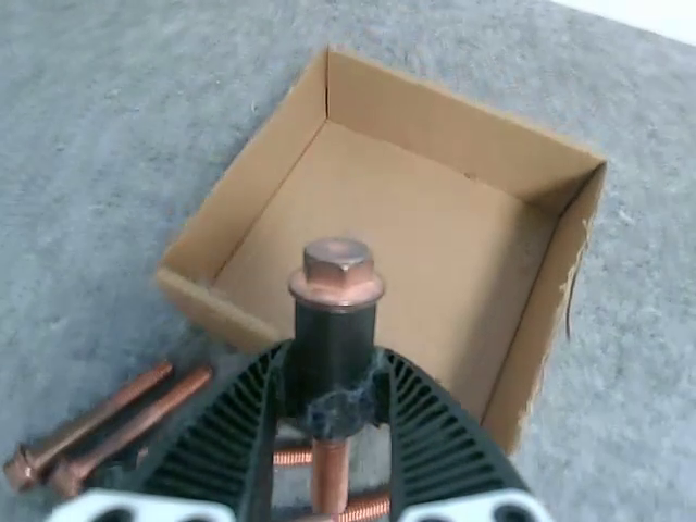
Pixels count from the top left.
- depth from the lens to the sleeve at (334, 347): 10.7 cm
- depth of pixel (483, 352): 24.3 cm
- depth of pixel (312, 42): 33.1 cm
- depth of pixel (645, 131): 31.0 cm
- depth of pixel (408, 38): 33.7 cm
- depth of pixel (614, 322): 25.4 cm
